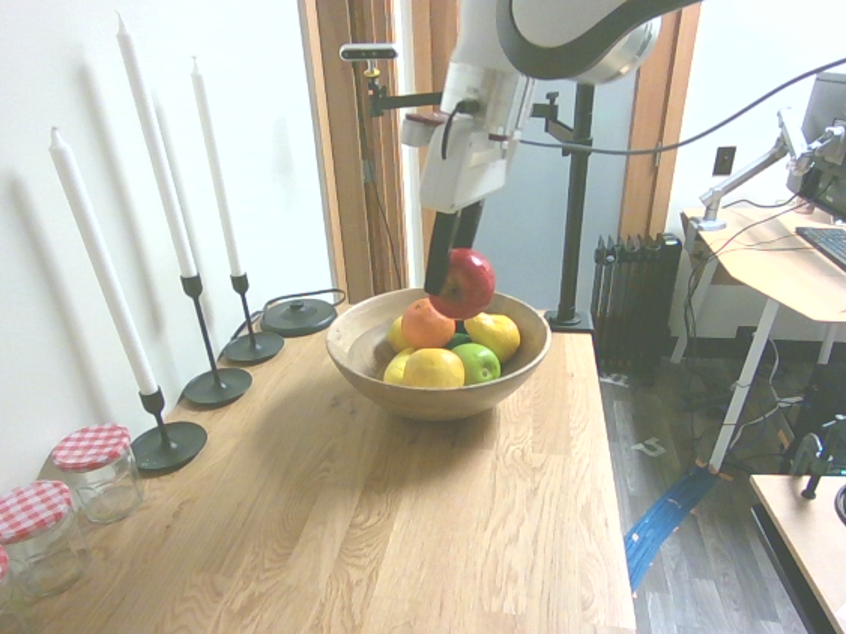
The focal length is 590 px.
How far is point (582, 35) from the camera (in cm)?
41.5
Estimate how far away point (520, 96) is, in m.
0.553
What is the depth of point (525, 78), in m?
0.546
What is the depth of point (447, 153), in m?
0.526
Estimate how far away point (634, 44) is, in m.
0.473
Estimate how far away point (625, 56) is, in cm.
47.9
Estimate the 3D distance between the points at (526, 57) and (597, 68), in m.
0.062
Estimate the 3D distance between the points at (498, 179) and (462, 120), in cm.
14.9
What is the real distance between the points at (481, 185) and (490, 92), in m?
0.094
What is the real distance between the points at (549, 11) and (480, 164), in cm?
17.6
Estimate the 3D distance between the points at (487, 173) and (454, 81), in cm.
9.9
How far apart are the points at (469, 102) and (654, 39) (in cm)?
16.3
